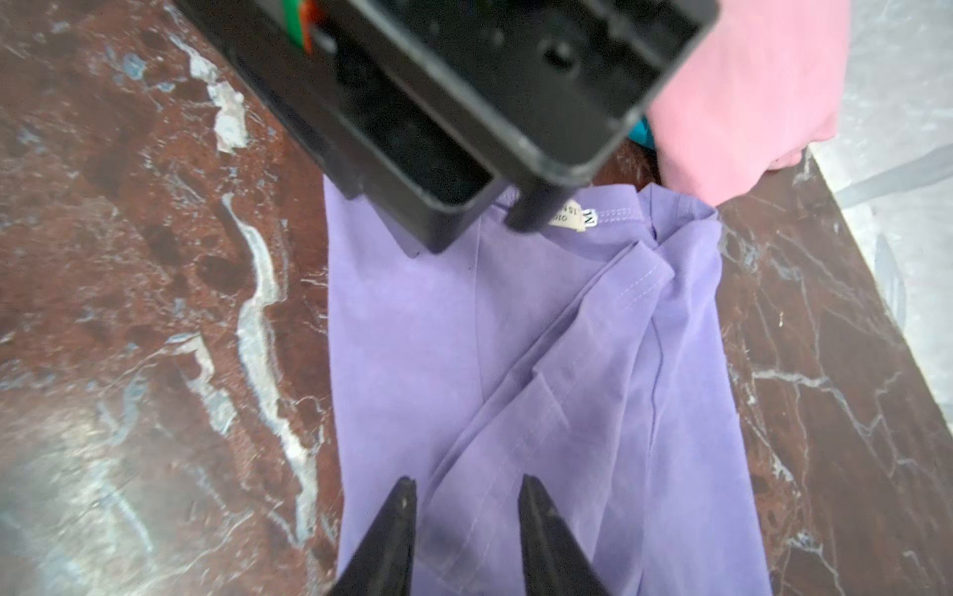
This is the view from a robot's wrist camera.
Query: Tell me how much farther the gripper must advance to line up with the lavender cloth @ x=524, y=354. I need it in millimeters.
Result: Estimated 65 millimeters.
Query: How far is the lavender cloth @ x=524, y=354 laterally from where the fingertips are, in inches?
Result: Around 1.1 inches to the right.
